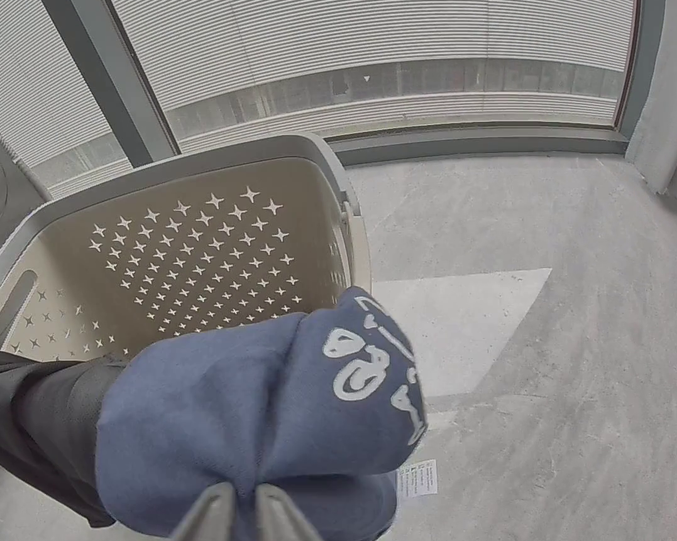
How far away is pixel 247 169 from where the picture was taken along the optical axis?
11.98 inches

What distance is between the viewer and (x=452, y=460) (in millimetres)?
405

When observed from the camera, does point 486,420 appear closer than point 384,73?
Yes

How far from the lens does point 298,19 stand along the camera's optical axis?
0.682 m

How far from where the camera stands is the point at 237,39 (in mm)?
691

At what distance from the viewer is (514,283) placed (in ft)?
2.009

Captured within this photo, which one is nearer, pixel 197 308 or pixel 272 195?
pixel 272 195

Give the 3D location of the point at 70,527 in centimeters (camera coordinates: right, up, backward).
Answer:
(-40.3, -41.8, -30.3)

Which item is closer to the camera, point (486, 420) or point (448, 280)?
point (486, 420)

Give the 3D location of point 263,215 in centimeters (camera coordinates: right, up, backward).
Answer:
(-7.8, 6.0, -34.4)

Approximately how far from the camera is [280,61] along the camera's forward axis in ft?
2.468

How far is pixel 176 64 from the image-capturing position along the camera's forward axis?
698 millimetres

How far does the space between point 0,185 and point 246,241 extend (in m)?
0.479

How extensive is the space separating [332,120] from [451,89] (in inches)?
13.50

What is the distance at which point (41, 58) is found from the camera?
540mm

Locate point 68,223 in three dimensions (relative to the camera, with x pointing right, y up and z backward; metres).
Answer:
(-0.316, 0.068, -0.303)

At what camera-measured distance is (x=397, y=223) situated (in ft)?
2.458

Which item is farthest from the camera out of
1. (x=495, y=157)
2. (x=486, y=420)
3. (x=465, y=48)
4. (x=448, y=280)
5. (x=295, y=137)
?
(x=495, y=157)

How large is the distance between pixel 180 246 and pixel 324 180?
0.203 m

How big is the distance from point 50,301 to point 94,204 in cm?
14.0

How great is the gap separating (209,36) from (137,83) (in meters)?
0.212

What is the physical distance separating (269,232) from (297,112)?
2.096 feet

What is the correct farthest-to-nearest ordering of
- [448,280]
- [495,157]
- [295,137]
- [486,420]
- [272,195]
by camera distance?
[495,157], [448,280], [486,420], [272,195], [295,137]
